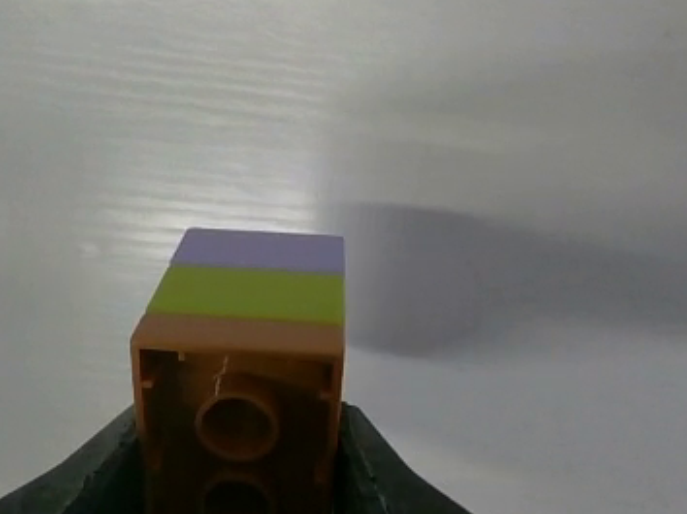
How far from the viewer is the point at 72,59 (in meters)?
0.198

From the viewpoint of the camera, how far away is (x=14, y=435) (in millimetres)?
242

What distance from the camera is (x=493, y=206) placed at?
18.8 centimetres

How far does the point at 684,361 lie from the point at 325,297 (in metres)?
0.105

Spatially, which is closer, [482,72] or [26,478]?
[482,72]

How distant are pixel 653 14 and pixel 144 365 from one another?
0.419 feet

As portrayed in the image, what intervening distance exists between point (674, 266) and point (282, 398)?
0.108m

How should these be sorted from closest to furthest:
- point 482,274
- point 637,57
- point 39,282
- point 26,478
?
point 637,57 < point 482,274 < point 39,282 < point 26,478

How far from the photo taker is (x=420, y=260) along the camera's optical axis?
196 mm

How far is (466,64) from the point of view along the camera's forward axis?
7.07 inches

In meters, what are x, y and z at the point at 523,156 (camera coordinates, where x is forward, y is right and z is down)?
(0.183, 0.041, -0.023)

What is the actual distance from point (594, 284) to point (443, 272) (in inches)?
1.41

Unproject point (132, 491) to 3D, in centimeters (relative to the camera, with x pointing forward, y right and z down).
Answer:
(11.2, -3.2, 3.6)

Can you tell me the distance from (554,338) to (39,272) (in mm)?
146

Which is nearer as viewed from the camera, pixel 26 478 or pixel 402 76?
pixel 402 76

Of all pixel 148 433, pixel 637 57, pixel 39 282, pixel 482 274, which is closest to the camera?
pixel 148 433

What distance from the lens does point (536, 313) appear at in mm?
194

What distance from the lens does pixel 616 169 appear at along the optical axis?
0.590 ft

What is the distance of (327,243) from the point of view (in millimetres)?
154

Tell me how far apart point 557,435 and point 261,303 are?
0.109 m

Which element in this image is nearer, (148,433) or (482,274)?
(148,433)

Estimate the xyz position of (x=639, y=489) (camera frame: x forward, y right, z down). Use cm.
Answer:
(20.3, 7.7, 6.1)

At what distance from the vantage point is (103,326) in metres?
0.221
